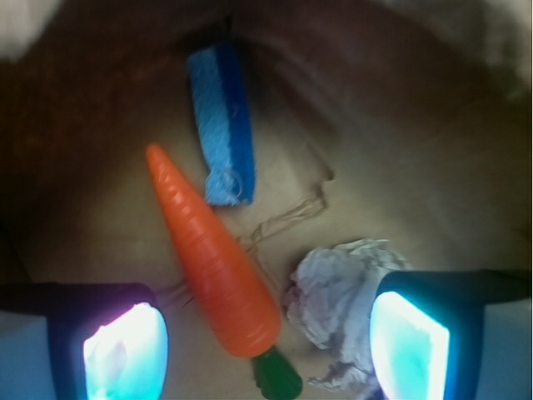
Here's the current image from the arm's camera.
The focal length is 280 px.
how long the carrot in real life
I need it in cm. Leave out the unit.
9.5

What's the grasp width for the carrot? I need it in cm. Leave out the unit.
2.4

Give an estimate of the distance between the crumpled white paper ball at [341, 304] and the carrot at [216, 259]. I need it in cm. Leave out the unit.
5.2

